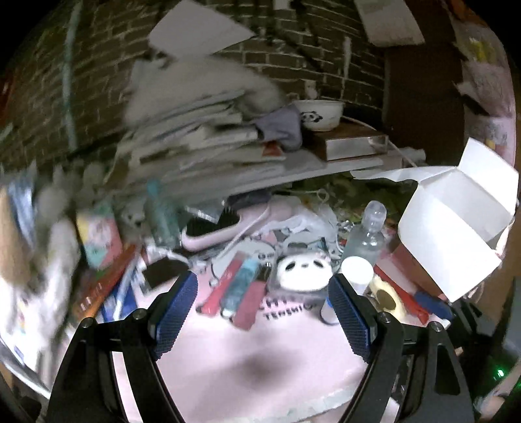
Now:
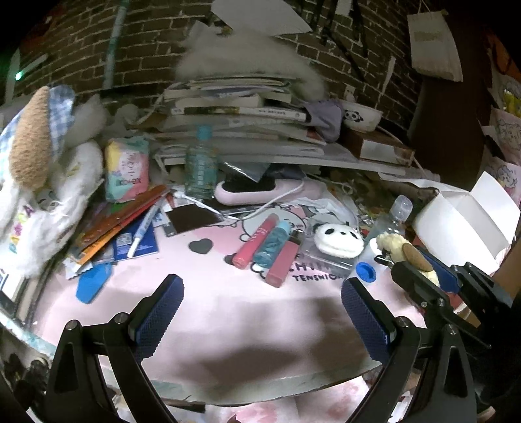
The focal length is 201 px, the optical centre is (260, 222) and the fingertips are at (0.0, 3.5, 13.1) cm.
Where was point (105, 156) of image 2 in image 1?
[77, 230]
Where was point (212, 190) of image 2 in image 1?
[179, 238]
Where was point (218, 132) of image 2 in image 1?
[173, 177]
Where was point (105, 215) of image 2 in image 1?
[91, 284]
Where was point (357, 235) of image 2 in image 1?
[323, 262]
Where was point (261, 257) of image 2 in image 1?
[228, 302]
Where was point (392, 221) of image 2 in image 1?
[366, 234]
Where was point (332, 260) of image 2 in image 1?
[301, 293]
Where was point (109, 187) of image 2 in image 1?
[87, 257]
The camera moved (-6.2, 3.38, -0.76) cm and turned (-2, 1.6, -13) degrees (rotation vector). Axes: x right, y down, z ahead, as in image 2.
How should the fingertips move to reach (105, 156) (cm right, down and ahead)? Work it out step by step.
Same point in image 1: (77, 230)
Lens distortion: too large to triangulate
Depth by eye ≈ 21.3 cm
Right of the camera ≈ -22.2 cm
Down from the camera ≈ -9.3 cm
From the fingertips = (right, down, depth) − fingertips = (-22.2, -9.3, 21.3) − (0.0, 3.5, 13.1) = (-22.2, -12.8, 8.2) cm
Would closing now pinch that exact spot? no
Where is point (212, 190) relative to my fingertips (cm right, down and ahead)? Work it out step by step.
Same point in image 1: (179, 238)
Lens distortion: too large to triangulate
Depth by eye ≈ 29.9 cm
Right of the camera ≈ -7.3 cm
Down from the camera ≈ -4.8 cm
From the fingertips = (right, down, depth) − fingertips = (-7.3, -4.8, 29.9) − (0.0, 3.5, 13.1) = (-7.3, -8.3, 16.8) cm
Would closing now pinch that exact spot? no
